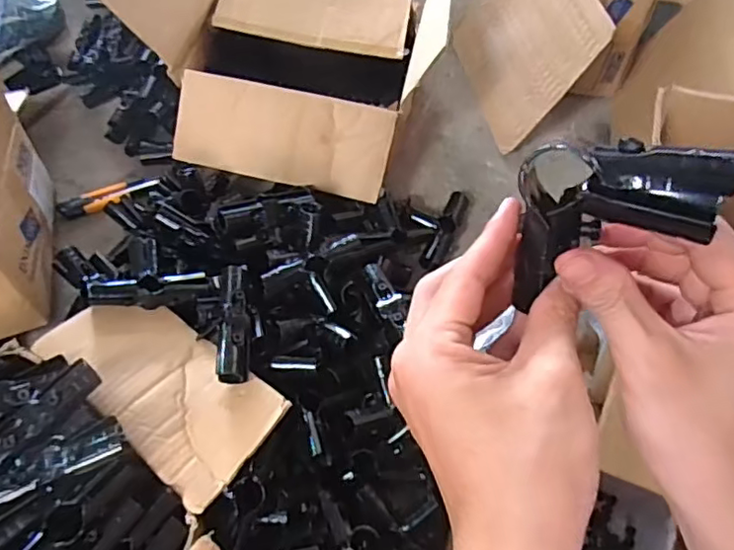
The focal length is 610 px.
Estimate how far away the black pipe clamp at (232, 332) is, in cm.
66.7
